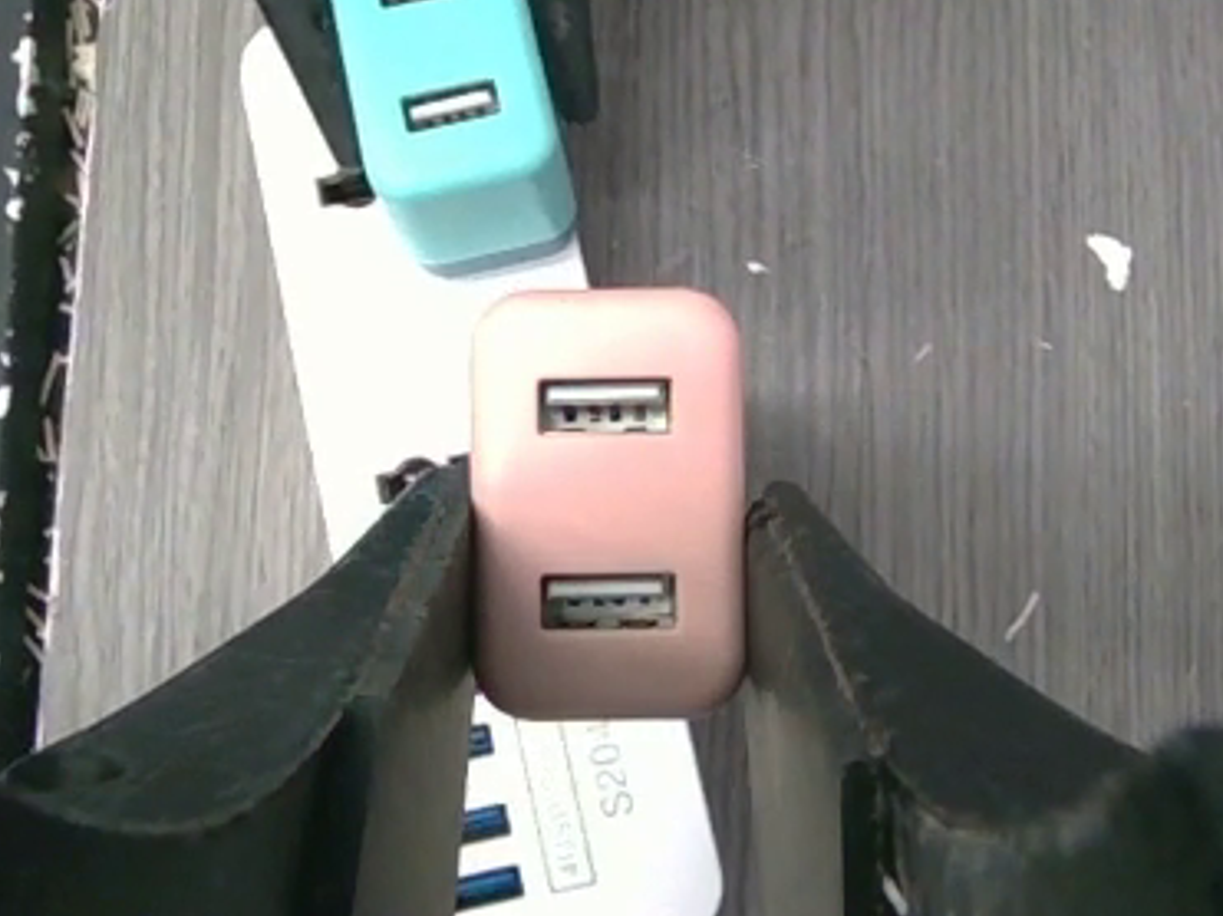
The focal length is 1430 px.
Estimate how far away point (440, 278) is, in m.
0.231
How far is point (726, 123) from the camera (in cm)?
26.1
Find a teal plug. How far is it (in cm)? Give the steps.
Position in the image: (433, 24)
Edges: (354, 111), (541, 71)
Size in pixels = sqrt((541 - 354)^2 + (111 - 71)^2) = 191 px
True size ≈ 2.5 cm
Depth = focal length * true size / size in pixels = 1430 * 2.5 / 191 = 18.7 cm
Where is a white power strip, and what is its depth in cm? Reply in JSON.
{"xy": [588, 887], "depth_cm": 21.6}
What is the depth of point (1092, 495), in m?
0.248
